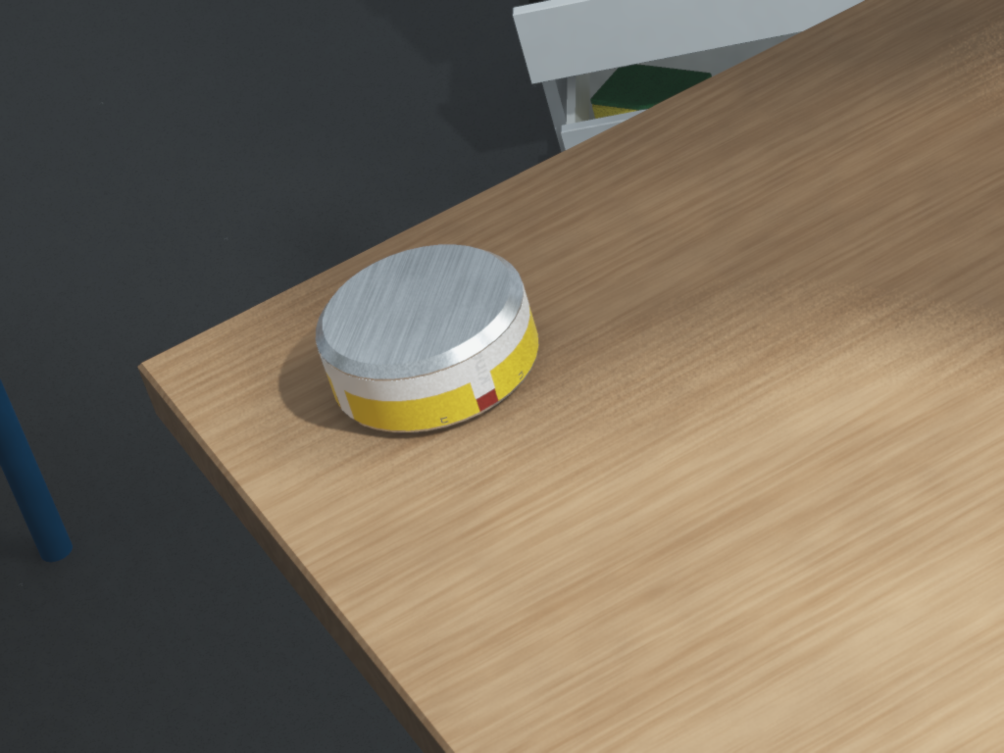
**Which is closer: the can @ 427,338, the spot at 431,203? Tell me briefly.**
The can @ 427,338, I think.

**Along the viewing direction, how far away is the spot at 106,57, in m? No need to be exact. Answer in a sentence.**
It's about 3.22 meters away.

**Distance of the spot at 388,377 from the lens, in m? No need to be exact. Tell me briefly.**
About 1.17 meters.

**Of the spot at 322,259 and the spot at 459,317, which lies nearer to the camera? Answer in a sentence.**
The spot at 459,317 is closest.

